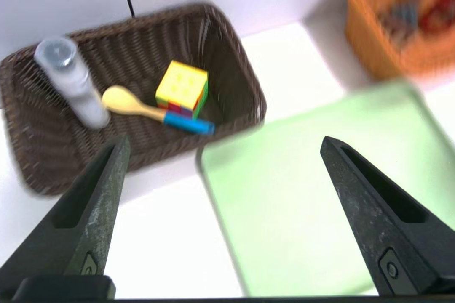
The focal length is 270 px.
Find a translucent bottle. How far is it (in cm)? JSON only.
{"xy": [72, 92], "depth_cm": 31.0}
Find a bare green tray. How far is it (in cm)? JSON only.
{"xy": [317, 189], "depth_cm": 39.6}
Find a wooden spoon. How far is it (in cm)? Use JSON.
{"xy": [127, 102], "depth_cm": 42.2}
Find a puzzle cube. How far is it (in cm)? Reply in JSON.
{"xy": [183, 88], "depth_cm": 37.0}
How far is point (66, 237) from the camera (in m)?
0.071
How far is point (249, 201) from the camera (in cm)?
39.0
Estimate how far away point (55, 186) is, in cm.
29.8
